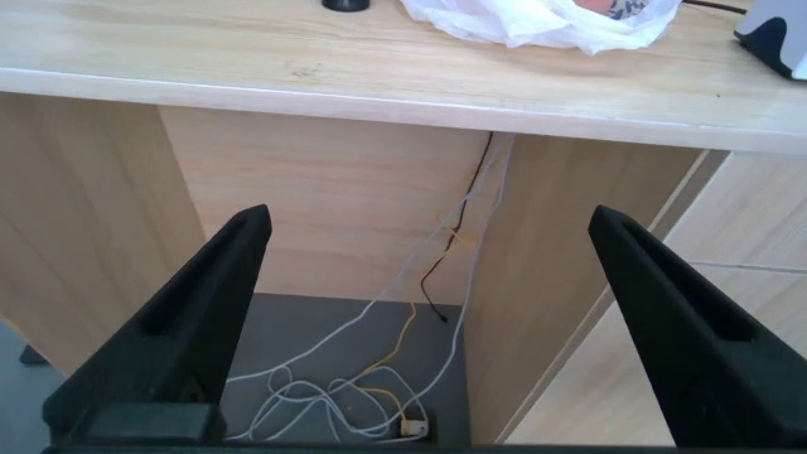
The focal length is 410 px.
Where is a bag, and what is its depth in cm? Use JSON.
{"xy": [513, 23], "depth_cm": 34.4}
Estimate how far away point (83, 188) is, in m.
0.674
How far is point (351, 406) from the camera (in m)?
1.076
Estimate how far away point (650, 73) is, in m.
0.352
